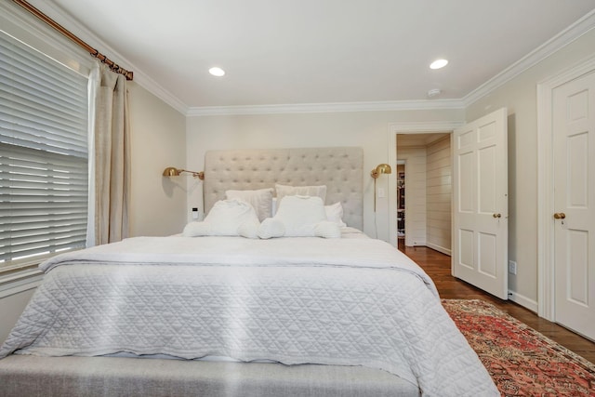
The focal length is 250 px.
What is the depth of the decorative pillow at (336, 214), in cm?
258.0
